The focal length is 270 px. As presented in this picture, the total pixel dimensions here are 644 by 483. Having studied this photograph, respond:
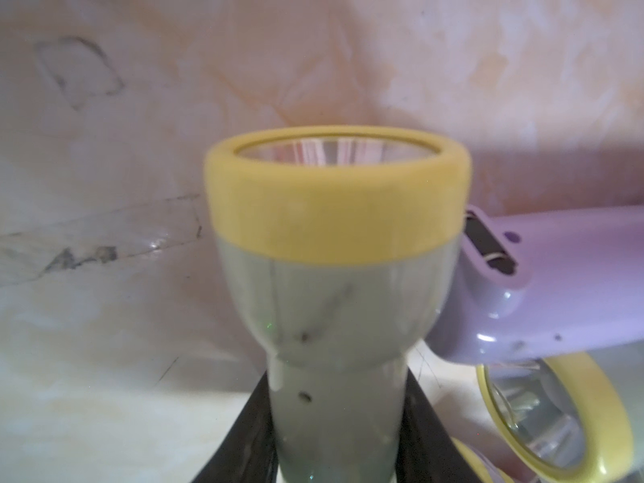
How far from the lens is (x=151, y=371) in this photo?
8.6 centimetres

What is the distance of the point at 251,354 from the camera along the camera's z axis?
9.1 centimetres

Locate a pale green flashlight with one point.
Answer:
(335, 300)

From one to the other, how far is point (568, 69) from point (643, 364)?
0.08 meters

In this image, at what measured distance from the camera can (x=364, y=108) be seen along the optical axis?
6.7 cm

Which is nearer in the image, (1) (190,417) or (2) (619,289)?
(2) (619,289)

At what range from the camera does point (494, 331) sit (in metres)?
0.06

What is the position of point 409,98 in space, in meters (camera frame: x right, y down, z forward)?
(0.023, -0.035, 0.068)

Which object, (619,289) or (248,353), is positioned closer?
(619,289)

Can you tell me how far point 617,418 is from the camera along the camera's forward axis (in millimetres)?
68

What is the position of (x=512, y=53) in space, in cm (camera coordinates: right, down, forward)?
(5.0, -4.6, 6.7)

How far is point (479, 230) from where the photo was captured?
0.06 metres

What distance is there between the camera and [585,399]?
0.07 meters

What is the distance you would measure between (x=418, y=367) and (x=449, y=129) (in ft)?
0.28

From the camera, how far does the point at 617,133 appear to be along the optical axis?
0.08m

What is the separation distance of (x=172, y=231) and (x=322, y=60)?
0.05 meters

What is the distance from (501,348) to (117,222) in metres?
0.10
